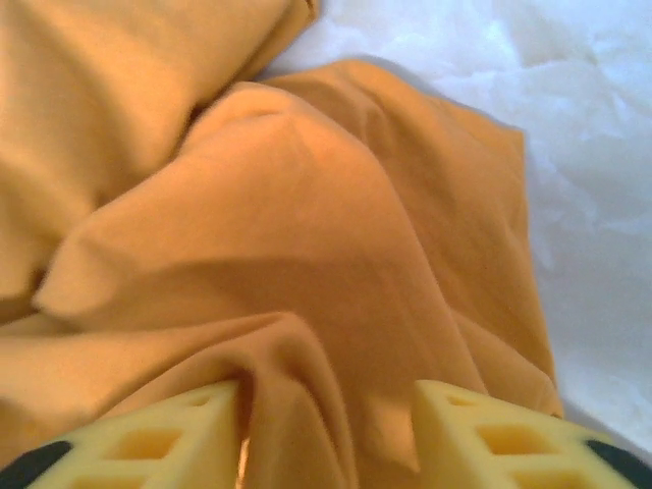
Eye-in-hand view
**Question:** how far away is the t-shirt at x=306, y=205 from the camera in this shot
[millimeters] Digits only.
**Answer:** 126

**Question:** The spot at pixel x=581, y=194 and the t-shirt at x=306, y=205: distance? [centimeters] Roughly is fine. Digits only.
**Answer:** 12

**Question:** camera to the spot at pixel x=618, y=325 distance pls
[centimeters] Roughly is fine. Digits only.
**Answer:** 16

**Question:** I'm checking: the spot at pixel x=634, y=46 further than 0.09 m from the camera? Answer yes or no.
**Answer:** yes

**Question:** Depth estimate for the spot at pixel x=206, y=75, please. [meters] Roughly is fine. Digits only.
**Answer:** 0.15

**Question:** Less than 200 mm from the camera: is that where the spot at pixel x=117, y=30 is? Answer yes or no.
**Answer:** yes

